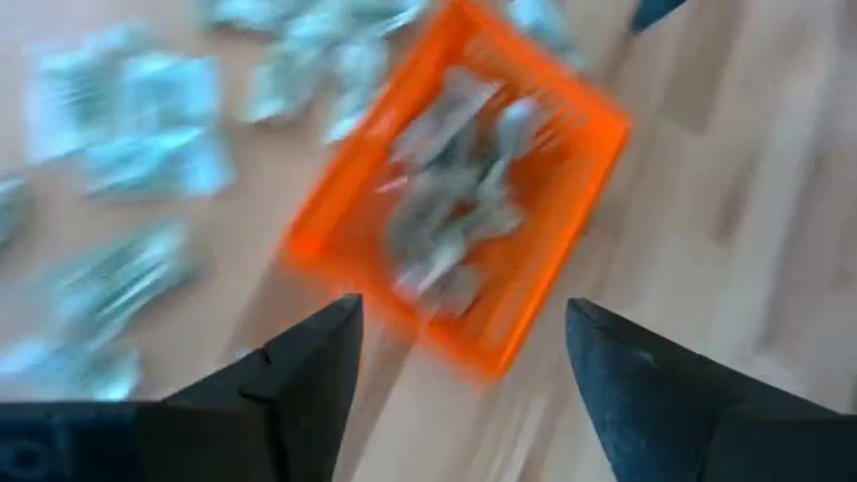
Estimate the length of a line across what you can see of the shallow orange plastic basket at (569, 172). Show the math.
Real size ≈ 15.0 cm
Edges: (388, 316), (541, 50)
Size in pixels = √((541 - 388)² + (316 - 50)²) = 307 px
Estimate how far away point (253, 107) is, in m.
0.231
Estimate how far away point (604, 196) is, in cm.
28.0
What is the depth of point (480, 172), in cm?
24.8
